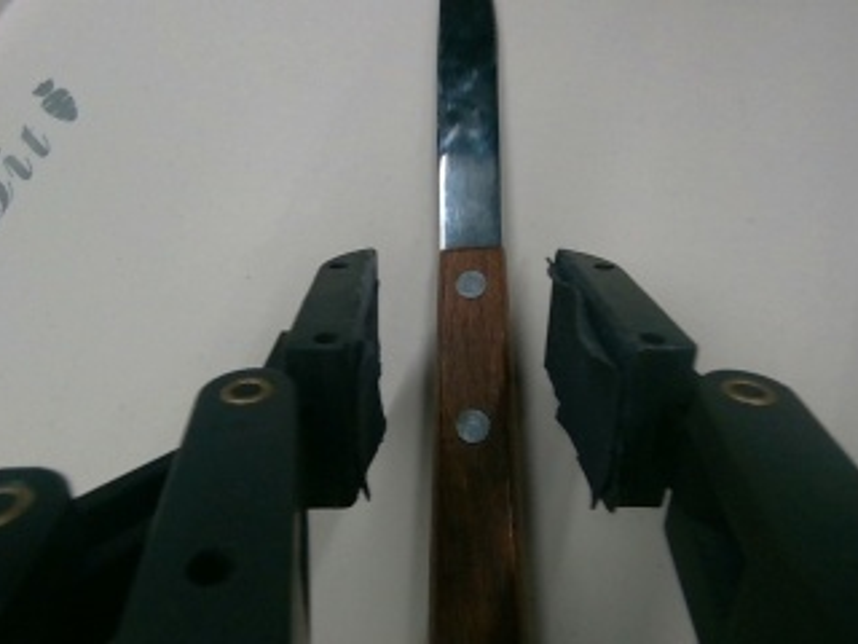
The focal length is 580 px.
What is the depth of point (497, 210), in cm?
11.7
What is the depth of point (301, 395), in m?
0.08
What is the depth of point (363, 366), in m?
0.08
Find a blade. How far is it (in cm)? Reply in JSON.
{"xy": [467, 38], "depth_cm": 14.4}
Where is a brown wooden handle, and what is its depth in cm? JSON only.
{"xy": [475, 540], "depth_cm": 8.8}
